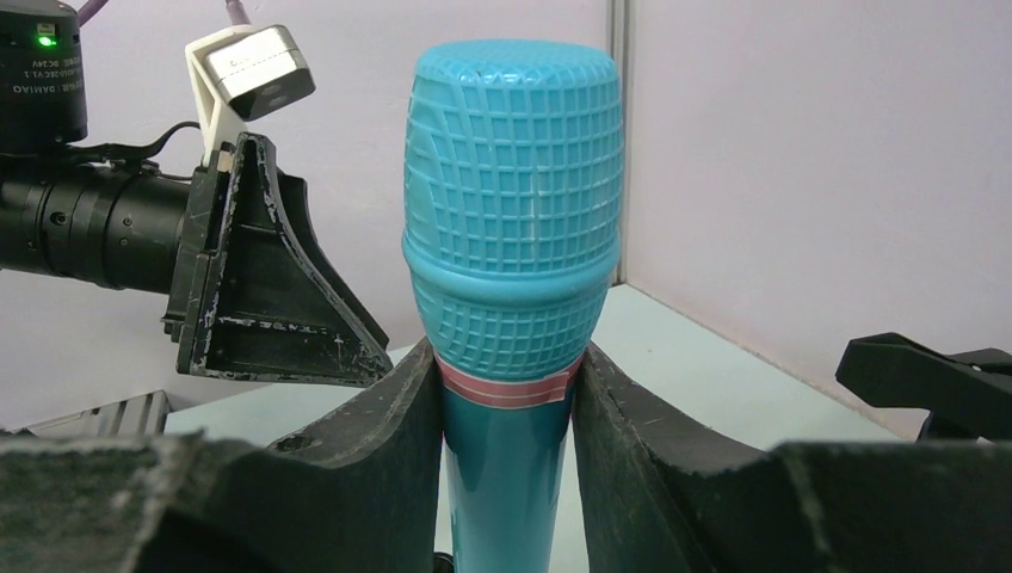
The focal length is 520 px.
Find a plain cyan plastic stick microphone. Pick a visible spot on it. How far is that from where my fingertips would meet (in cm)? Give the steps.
Where the fingertips would meet: at (508, 348), depth ≈ 14.9 cm
Plain cyan plastic stick microphone: at (514, 112), depth ≈ 7.9 cm
Forward = object depth - fingertip depth = 7.9 - 14.9 = -7.0 cm
Right of the fingertips ≈ 0.1 cm
Down from the fingertips ≈ -4.4 cm
Total distance = sqrt(forward^2 + right^2 + down^2) = sqrt((-7.0)^2 + 0.1^2 + (-4.4)^2) = 8.3 cm
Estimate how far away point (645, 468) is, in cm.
6.7
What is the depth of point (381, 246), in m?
0.746
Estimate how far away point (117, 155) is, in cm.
23.0
